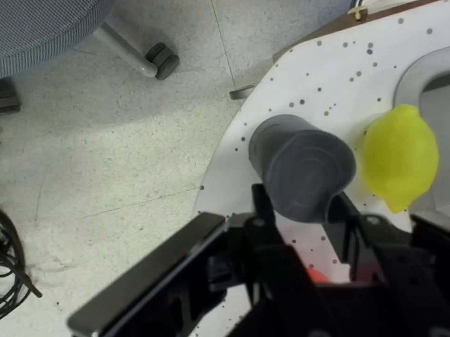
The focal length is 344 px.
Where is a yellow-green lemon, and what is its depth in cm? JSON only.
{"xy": [401, 159], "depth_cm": 17.8}
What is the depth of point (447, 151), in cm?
27.8
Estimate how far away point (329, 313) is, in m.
0.08
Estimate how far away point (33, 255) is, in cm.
89.5
